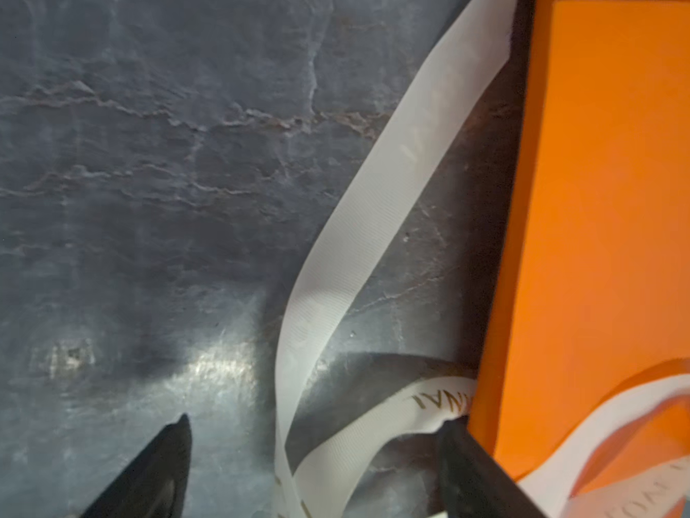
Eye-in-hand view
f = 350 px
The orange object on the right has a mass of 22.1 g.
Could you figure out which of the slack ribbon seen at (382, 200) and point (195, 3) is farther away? the slack ribbon seen at (382, 200)
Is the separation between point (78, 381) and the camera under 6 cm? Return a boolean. false
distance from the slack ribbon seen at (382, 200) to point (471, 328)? 7.3 cm
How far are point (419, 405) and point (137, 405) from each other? 10.4 cm
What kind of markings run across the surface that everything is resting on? Pale, irregular crack-like veins
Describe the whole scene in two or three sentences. A bright orange box-like object lies on a dark grey, stone-like surface at the right of the view. White ribbon with lettering curls loosely over the surface and across the lower part of the orange object. Two dark gripper fingertips poke in from the bottom edge.
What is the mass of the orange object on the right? The orange object has a mass of 22.1 g.
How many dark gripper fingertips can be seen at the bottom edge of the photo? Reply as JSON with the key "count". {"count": 2}
